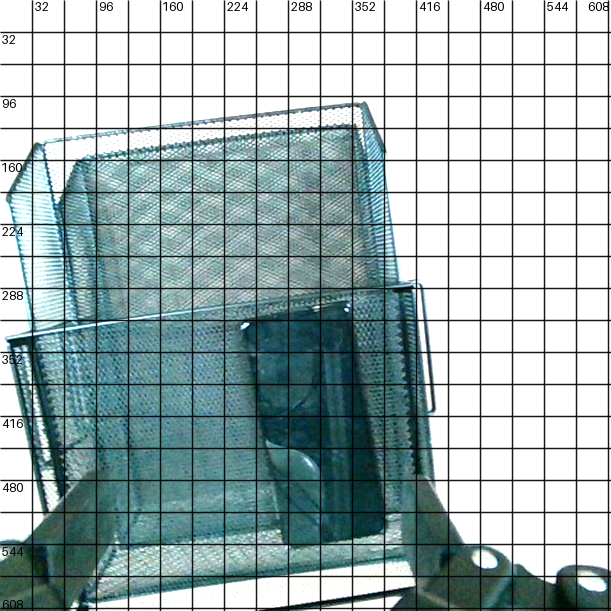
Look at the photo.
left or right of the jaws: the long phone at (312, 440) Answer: Right
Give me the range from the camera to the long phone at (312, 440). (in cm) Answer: 31.4 centimeters
